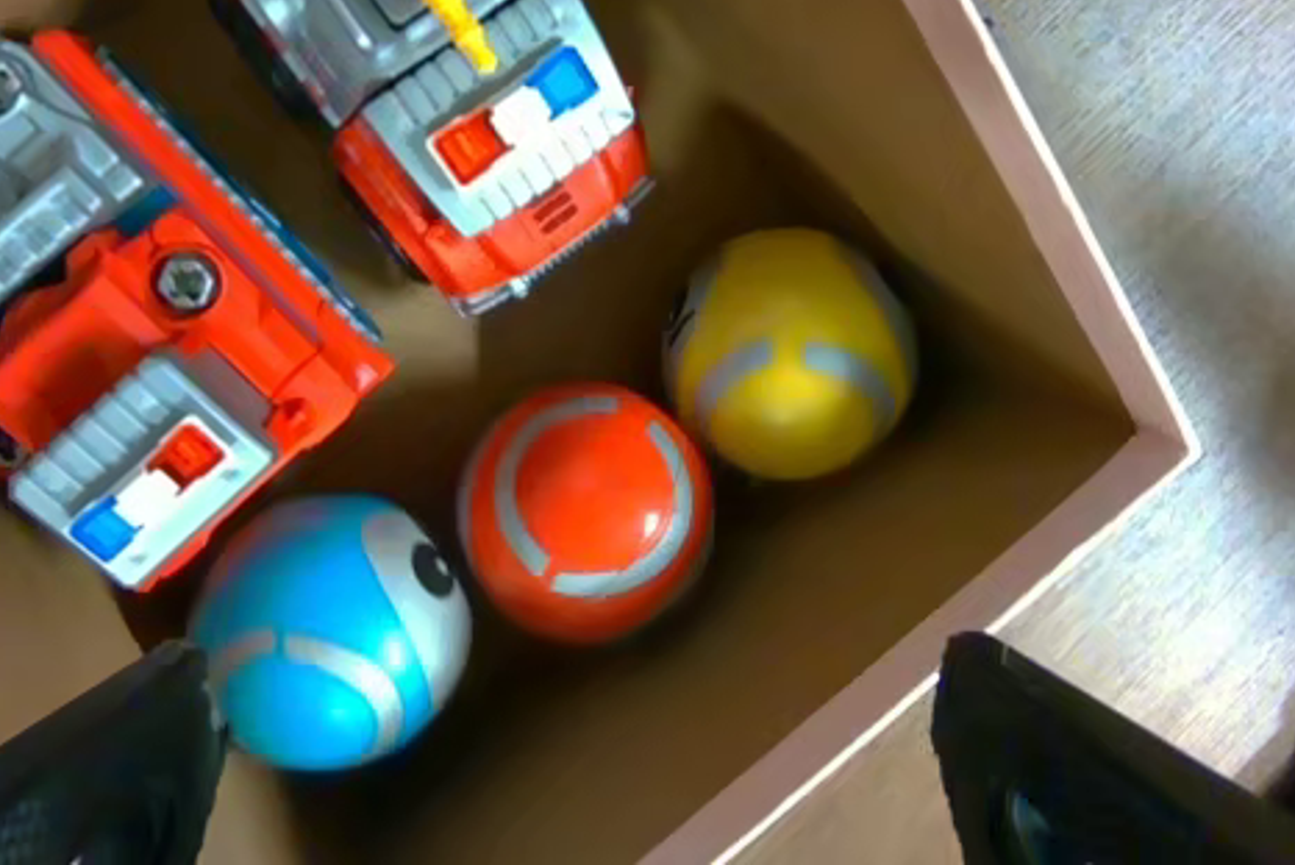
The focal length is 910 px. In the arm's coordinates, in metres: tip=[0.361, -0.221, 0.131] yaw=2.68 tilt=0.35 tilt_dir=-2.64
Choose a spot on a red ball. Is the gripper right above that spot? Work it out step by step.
Red ball: at (587, 490)
Going straight down, the gripper lands at: (488, 443)
Gap right in the picture ≈ 0.019 m
Gap up in the picture ≈ -0.007 m
Picture right, in the arm's axes = (cos(yaw), sin(yaw)) = (cos(2.68), sin(2.68)) = (-0.895, 0.445)
Picture up, in the arm's axes = (-sin(yaw), cos(yaw)) = (-0.445, -0.895)
Move = gap right · picture right + gap up · picture up = 0.019 · (-0.895, 0.445) + (-0.007) · (-0.445, -0.895) = (-0.014, 0.015) m
Target = tip + move = (0.361, -0.221) + (-0.014, 0.015) = (0.347, -0.206) m
Distance to move = √((-0.014)² + 0.015²) = 0.021 m
Lined up (within 0.02 m)? 0.021 ≥ 0.02, so no
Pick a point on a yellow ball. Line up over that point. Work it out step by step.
Yellow ball: at (790, 337)
Going straight down, the gripper lands at: (488, 443)
Gap right in the picture ≈ 0.061 m
Gap up in the picture ≈ 0.024 m
Picture right, in the arm's axes = (cos(yaw), sin(yaw)) = (cos(2.68), sin(2.68)) = (-0.895, 0.445)
Picture up, in the arm's axes = (-sin(yaw), cos(yaw)) = (-0.445, -0.895)
Move = gap right · picture right + gap up · picture up = 0.061 · (-0.895, 0.445) + 0.024 · (-0.445, -0.895) = (-0.065, 0.006) m
Target = tip + move = (0.361, -0.221) + (-0.065, 0.006) = (0.296, -0.215) m
Distance to move = √((-0.065)² + 0.006²) = 0.065 m
Lined up before moving (within 0.02 m)? 0.065 ≥ 0.02, so no
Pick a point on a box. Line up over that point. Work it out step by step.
Box: at (840, 123)
Going straight down, the gripper lands at: (488, 443)
Gap right in the picture ≈ 0.069 m
Gap up in the picture ≈ 0.067 m
Picture right, in the arm's axes = (cos(yaw), sin(yaw)) = (cos(2.68), sin(2.68)) = (-0.895, 0.445)
Picture up, in the arm's axes = (-sin(yaw), cos(yaw)) = (-0.445, -0.895)
Move = gap right · picture right + gap up · picture up = 0.069 · (-0.895, 0.445) + 0.067 · (-0.445, -0.895) = (-0.092, -0.029) m
Target = tip + move = (0.361, -0.221) + (-0.092, -0.029) = (0.269, -0.250) m
Distance to move = √((-0.092)² + (-0.029)²) = 0.096 m
Lined up before moving (within 0.02 m)? 0.096 ≥ 0.02, so no
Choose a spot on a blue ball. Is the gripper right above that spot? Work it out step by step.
Blue ball: at (334, 618)
Going straight down, the gripper lands at: (488, 443)
Gap right in the picture ≈ -0.031 m
Gap up in the picture ≈ -0.028 m
Picture right, in the arm's axes = (cos(yaw), sin(yaw)) = (cos(2.68), sin(2.68)) = (-0.895, 0.445)
Picture up, in the arm's axes = (-sin(yaw), cos(yaw)) = (-0.445, -0.895)
Move = gap right · picture right + gap up · picture up = -0.031 · (-0.895, 0.445) + (-0.028) · (-0.445, -0.895) = (0.040, 0.011) m
Target = tip + move = (0.361, -0.221) + (0.040, 0.011) = (0.401, -0.210) m
Distance to move = √(0.040² + 0.011²) = 0.041 m
Lined up (within 0.02 m)? 0.041 ≥ 0.02, so no
